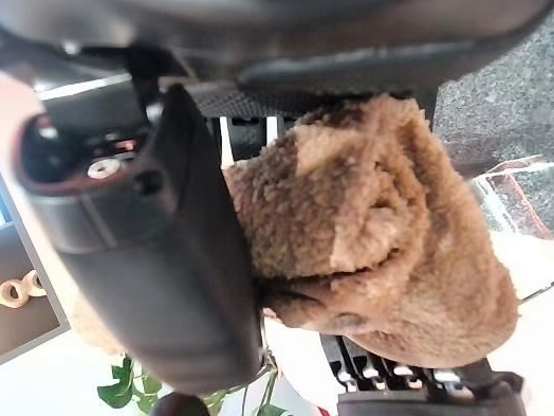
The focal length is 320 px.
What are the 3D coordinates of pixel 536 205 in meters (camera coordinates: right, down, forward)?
(0.416, -0.004, 0.524)

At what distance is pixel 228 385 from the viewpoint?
0.091m

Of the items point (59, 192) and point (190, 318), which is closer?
point (59, 192)

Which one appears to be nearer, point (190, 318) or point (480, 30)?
point (480, 30)

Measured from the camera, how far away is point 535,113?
0.482 meters

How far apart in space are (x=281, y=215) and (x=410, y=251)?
0.114 ft

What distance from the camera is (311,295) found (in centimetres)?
8.6

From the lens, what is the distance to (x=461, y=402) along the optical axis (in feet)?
0.379

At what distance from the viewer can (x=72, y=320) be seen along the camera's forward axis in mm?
84

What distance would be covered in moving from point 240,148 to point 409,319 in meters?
0.082

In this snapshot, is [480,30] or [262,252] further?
[262,252]

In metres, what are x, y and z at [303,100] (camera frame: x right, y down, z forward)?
(0.006, -0.025, 0.074)

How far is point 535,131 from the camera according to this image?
0.492 m

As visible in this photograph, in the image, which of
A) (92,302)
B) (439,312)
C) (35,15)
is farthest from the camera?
(439,312)

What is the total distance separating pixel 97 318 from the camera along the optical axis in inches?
2.86

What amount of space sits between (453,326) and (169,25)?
0.106 metres

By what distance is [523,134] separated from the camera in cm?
50.5

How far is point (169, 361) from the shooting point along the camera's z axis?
80mm

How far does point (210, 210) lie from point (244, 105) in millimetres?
31

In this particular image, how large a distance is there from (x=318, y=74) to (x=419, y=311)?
0.256 feet

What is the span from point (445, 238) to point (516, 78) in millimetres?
542

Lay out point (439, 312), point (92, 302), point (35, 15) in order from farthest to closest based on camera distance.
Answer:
point (439, 312) > point (92, 302) > point (35, 15)

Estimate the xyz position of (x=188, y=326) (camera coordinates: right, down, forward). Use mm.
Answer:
(-21, 28, 74)
